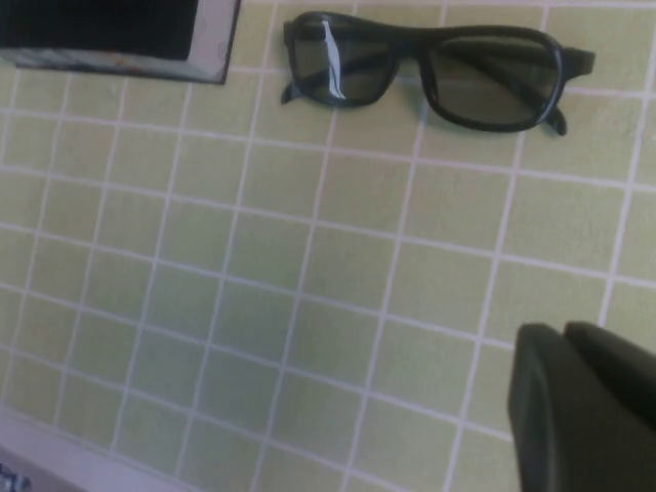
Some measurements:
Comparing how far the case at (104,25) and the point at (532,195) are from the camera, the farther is the case at (104,25).
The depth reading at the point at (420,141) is 31.6 centimetres.
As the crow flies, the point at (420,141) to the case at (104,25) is 18.9 centimetres.
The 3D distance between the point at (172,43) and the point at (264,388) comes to 19.2 centimetres.
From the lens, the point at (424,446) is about 30.2 centimetres away.
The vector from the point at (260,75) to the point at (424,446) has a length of 22.1 centimetres.
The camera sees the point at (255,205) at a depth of 35.0 centimetres.
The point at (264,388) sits 33.8 centimetres from the camera.
